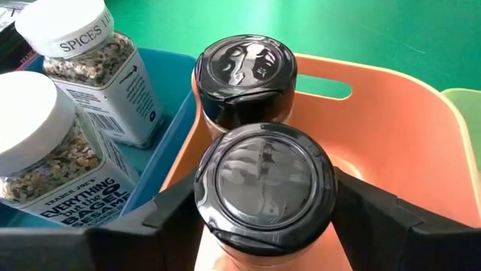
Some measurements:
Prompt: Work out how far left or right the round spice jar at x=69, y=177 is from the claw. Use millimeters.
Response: 91 millimeters left.

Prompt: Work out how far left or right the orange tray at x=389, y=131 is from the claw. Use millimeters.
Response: 87 millimeters right.

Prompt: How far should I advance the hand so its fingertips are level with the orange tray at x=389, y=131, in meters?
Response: 0.055 meters from the fingertips.

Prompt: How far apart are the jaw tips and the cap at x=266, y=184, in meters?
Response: Close to 0.036 meters.

